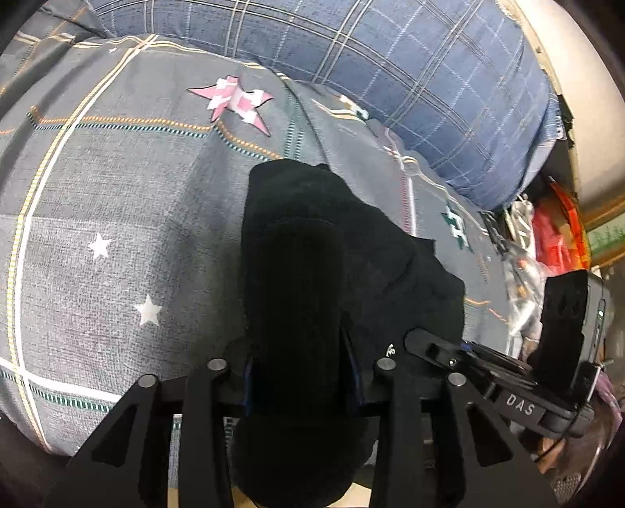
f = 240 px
Question: Find the distance between point (277, 390) and the camera. No need to be exact.
Answer: From the look of it, point (277, 390) is 0.08 m from the camera.

Question: So how far is point (481, 352) from point (191, 68)? No need to be exact.
Answer: The distance separating point (481, 352) and point (191, 68) is roughly 0.40 m.

Question: Camera-to-point (191, 68) range? No need to be exact.
Answer: In camera coordinates, point (191, 68) has a depth of 0.19 m.

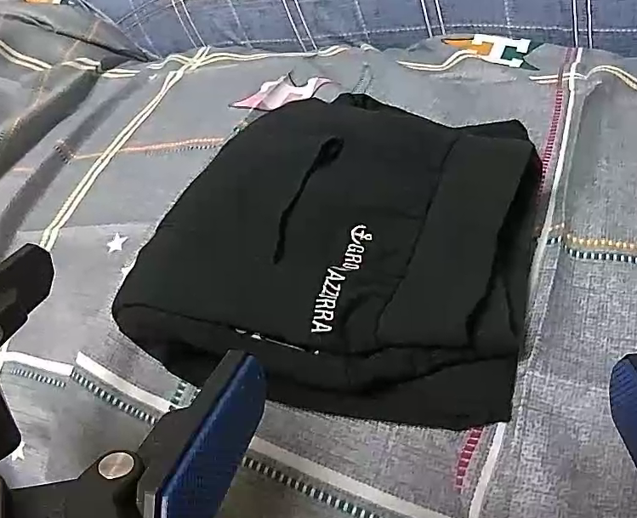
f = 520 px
Question: Find the distance between point (454, 333) and the camera. No need to be exact.
Answer: From the look of it, point (454, 333) is 0.19 m from the camera.

Question: So how far is point (454, 333) from point (487, 406)? No need to be exact.
Answer: The distance separating point (454, 333) and point (487, 406) is roughly 0.04 m.

Question: Camera-to-point (203, 112) range? No need to be exact.
Answer: In camera coordinates, point (203, 112) has a depth of 0.45 m.

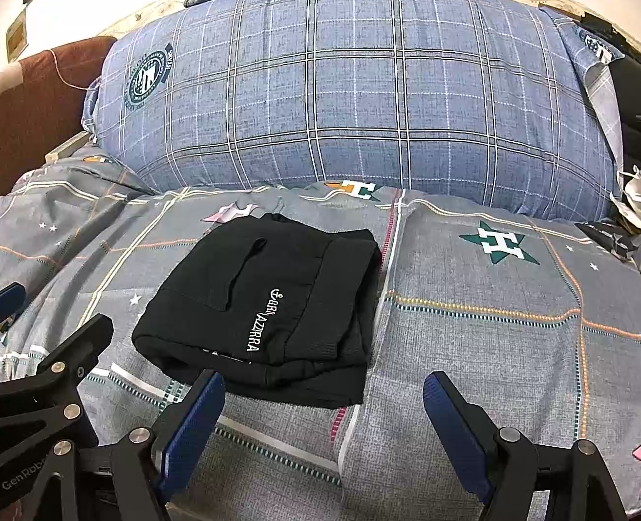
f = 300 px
Question: Find the distance between point (308, 453) and the camera. No need to be exact.
Answer: From the look of it, point (308, 453) is 0.18 m from the camera.

Question: So how far is point (297, 109) from point (384, 163)? No need to be exact.
Answer: The distance separating point (297, 109) and point (384, 163) is roughly 0.18 m.

Question: Camera-to-point (329, 436) range? No need to be exact.
Answer: In camera coordinates, point (329, 436) has a depth of 0.18 m.

